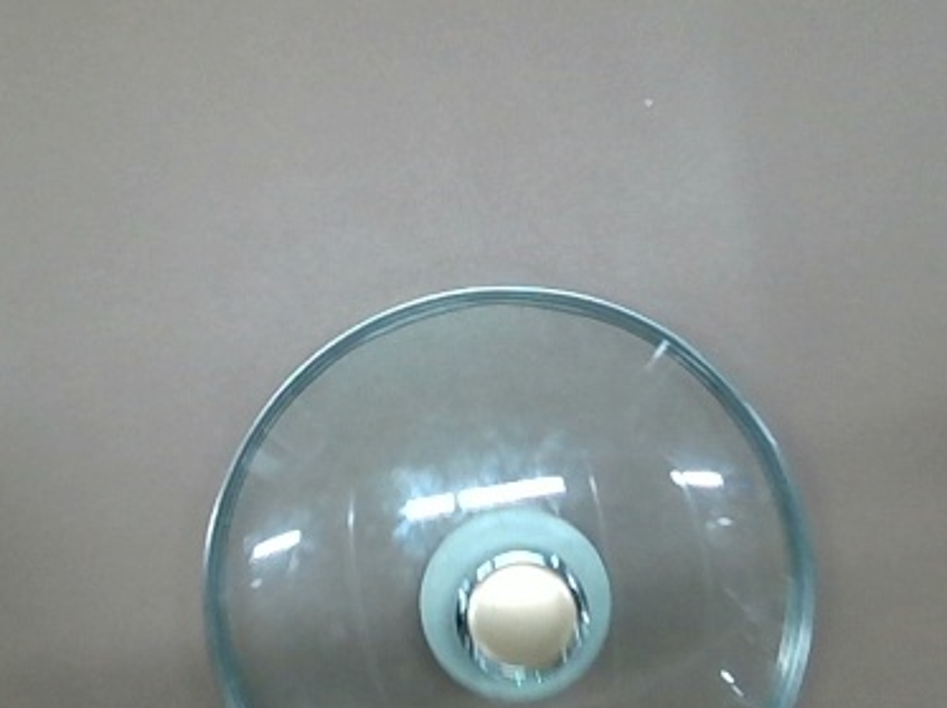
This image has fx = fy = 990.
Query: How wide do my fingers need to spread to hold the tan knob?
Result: 3.9 cm
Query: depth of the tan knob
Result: 34.3 cm
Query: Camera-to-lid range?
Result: 35.2 cm
